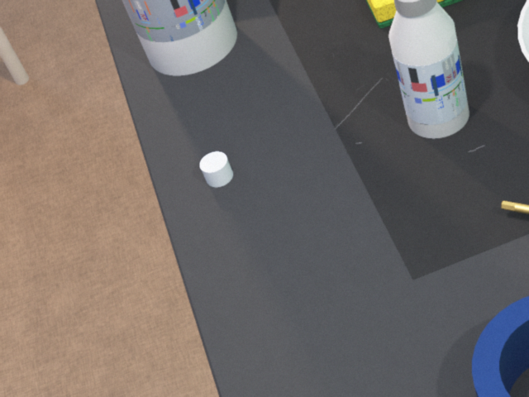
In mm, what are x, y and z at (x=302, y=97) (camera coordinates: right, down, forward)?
(33, -87, 898)

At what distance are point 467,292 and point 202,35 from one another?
1.183ft

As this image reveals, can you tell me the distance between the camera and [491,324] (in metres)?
0.636

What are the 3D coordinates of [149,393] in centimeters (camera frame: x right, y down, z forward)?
(-16.3, 27.6, 148.4)

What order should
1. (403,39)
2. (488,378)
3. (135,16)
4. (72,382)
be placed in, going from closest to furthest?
(488,378) < (403,39) < (135,16) < (72,382)

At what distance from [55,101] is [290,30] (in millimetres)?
1126

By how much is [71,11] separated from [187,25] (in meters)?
1.350

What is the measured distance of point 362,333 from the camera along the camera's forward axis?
2.349 feet

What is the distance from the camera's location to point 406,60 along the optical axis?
2.531ft

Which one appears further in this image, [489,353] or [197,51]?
[197,51]

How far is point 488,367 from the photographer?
0.617 m

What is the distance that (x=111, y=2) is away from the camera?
3.532 ft

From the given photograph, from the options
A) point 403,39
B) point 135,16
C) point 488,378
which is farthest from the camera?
point 135,16

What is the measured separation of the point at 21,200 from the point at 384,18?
1.071 metres

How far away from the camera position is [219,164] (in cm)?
84.2

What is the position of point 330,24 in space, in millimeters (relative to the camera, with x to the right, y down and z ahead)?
(60, -159, 955)

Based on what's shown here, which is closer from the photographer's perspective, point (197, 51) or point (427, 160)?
point (427, 160)

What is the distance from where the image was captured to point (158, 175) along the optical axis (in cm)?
87.9

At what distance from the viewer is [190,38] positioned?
933 millimetres

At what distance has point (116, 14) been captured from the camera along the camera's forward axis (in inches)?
41.68

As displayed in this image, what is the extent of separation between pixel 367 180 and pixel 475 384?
238 mm

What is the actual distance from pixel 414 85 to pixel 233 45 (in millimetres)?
240
